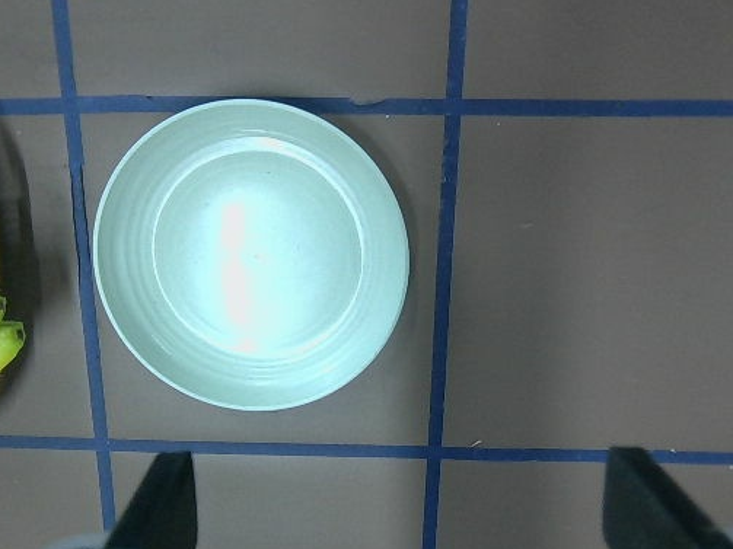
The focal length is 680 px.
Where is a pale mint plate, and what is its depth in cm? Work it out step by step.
Pixel: (252, 249)
Opposite edges: (104, 196), (398, 313)
Apparent size = sqrt((398 - 104)**2 + (313 - 196)**2) = 316 px
Real size ~ 19.5 cm
Depth = focal length * real size / apparent size = 680 * 19.5 / 316 = 42.0 cm
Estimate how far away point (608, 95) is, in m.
0.412
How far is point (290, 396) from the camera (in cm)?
45.0
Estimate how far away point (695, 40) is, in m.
0.402
